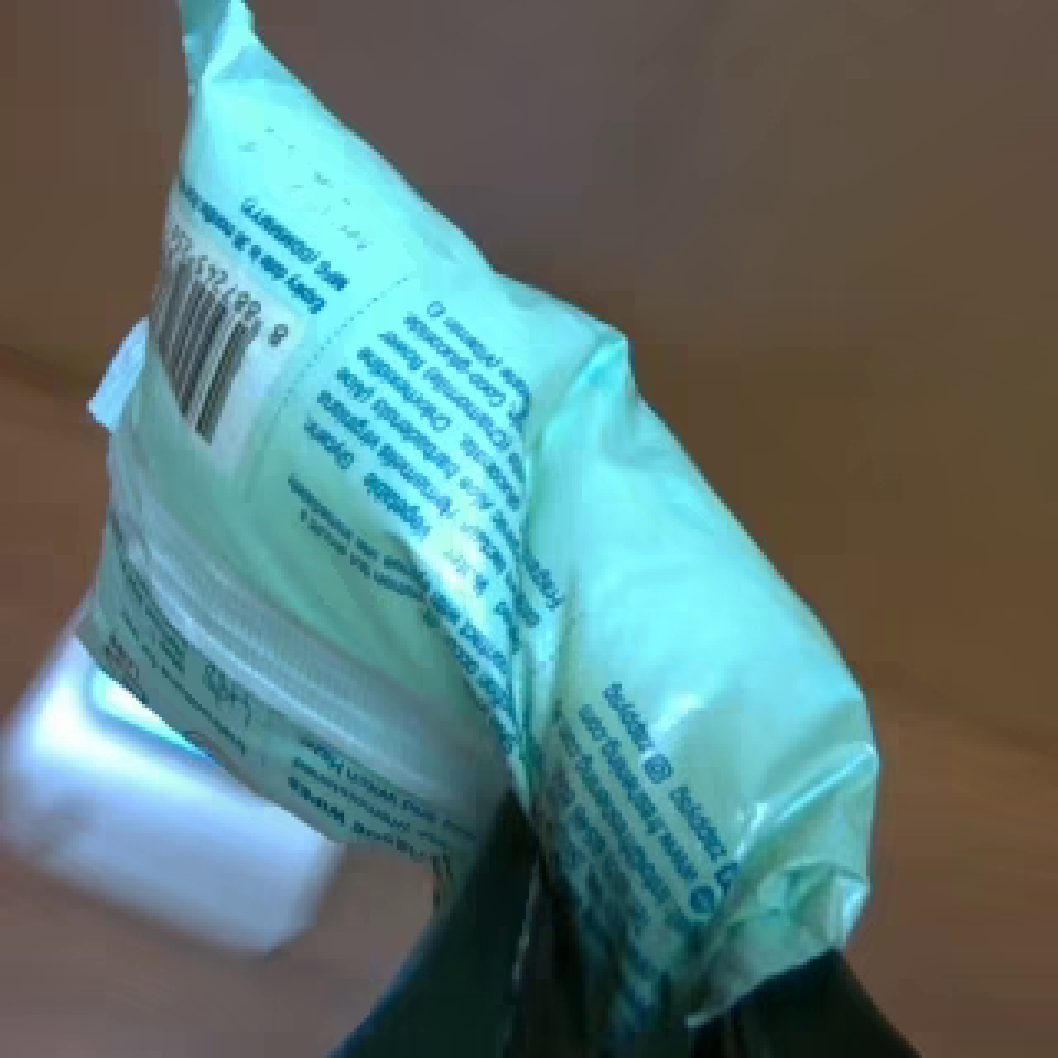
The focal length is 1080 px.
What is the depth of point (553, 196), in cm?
32.6
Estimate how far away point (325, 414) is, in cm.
9.3
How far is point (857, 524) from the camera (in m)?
0.409
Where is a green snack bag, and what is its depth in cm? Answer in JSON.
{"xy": [441, 600], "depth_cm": 8.8}
